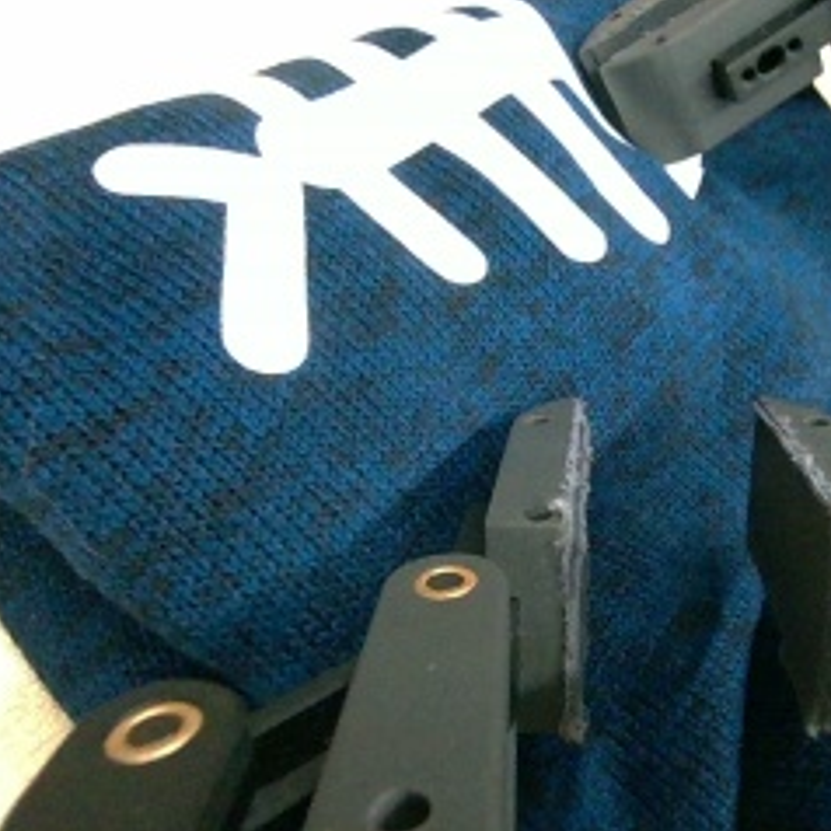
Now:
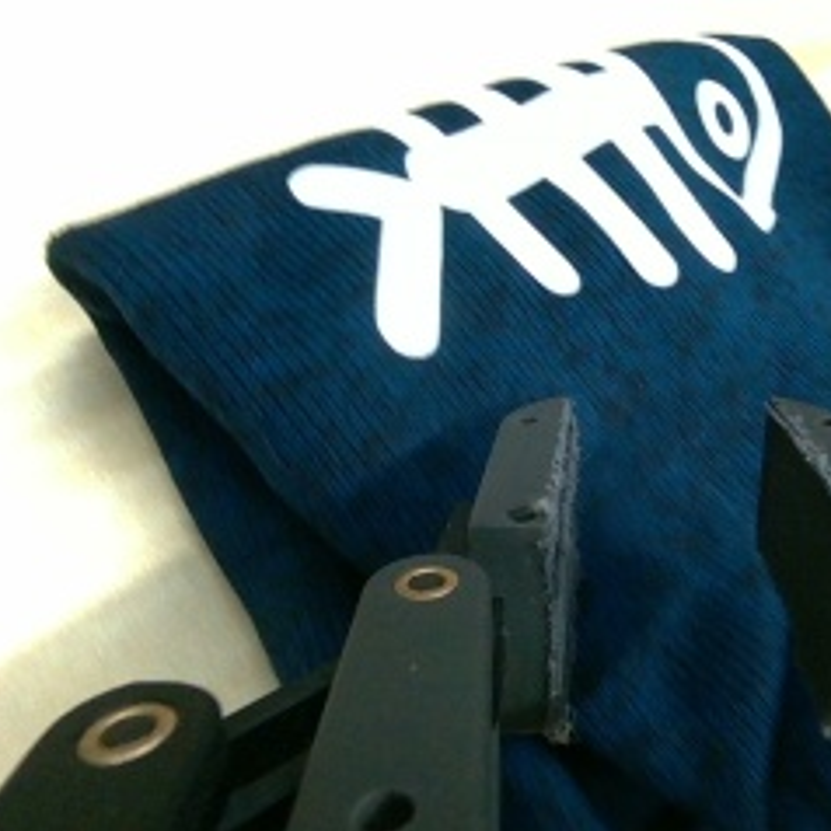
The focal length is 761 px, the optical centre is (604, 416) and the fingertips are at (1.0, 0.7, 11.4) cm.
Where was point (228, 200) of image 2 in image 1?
[1, 193]
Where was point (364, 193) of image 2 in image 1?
[200, 174]
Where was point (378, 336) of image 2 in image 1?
[224, 356]
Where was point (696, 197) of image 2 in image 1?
[616, 157]
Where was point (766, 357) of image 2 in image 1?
[711, 345]
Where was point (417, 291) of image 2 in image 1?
[275, 292]
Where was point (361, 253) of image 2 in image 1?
[196, 249]
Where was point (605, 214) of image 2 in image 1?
[513, 182]
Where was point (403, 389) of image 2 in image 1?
[263, 421]
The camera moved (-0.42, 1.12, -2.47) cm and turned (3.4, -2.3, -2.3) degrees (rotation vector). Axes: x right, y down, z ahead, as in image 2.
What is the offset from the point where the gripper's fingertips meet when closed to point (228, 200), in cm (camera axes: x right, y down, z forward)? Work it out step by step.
In image 1: (1, 193)
Lens distortion: small
Without the rotation = (1, 193) rotated by (-3.4, 2.3, 2.3) degrees = (66, 225)
Parallax in x = 66 − 228 = -162 px
Pixels from centre = 66 − 604 = -538 px
Depth = (focal length × move right − pixels from centre × move ahead) ÷ parallax = (761 × (-0.42) − (-538) × (-2.47)) ÷ (-162) = (-319.62 − 1328.86) ÷ (-162) = -1648.48 ÷ (-162) = 10.2 cm
Right of the camera = (x − centre x) × depth ÷ focal length = (228 − 604) × 10.2 ÷ 761 = -5.0 cm
Down from the camera = (y − centre y) × depth ÷ focal length = (200 − 416) × 10.2 ÷ 761 = -2.9 cm
From the fingertips = (right, down, depth) − fingertips = (-5.0, -2.9, 10.2) − (1.0, 0.7, 11.4) = (-6.0, -3.6, -1.2) cm
Would closing now pinch that exact spot? no
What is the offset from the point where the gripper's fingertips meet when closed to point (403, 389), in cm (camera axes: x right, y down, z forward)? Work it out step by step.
In image 1: (263, 421)
Lens distortion: small
Without the rotation = (263, 421) rotated by (-3.4, 2.3, 2.3) degrees = (298, 453)
Parallax in x = 298 − 403 = -105 px
Pixels from centre = 298 − 604 = -306 px
Depth = (focal length × move right − pixels from centre × move ahead) ÷ parallax = (761 × (-0.42) − (-306) × (-2.47)) ÷ (-105) = (-319.62 − 755.82) ÷ (-105) = -1075.44 ÷ (-105) = 10.2 cm
Right of the camera = (x − centre x) × depth ÷ focal length = (403 − 604) × 10.2 ÷ 761 = -2.7 cm
Down from the camera = (y − centre y) × depth ÷ focal length = (389 − 416) × 10.2 ÷ 761 = -0.4 cm
From the fingertips = (right, down, depth) − fingertips = (-2.7, -0.4, 10.2) − (1.0, 0.7, 11.4) = (-3.7, -1.1, -1.2) cm
Would closing now pinch that exact spot? maybe
